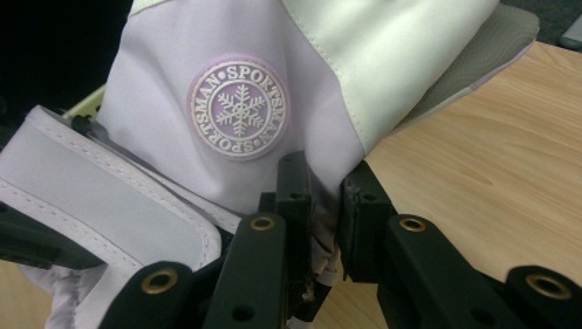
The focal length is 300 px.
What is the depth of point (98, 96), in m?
0.309
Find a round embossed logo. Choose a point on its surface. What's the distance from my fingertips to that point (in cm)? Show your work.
Where the fingertips would meet: at (314, 181), depth ≈ 11.2 cm
Round embossed logo: at (239, 113), depth ≈ 8.8 cm
Ahead = object depth - fingertip depth = 8.8 - 11.2 = -2.4 cm
Right of the fingertips ≈ -2.4 cm
Down from the fingertips ≈ -2.2 cm
Straight-line distance = √(ahead² + right² + down²) = √((-2.4)² + (-2.4)² + (-2.2)²) = 4.0 cm
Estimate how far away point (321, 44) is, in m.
0.087
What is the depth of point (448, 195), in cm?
26.2
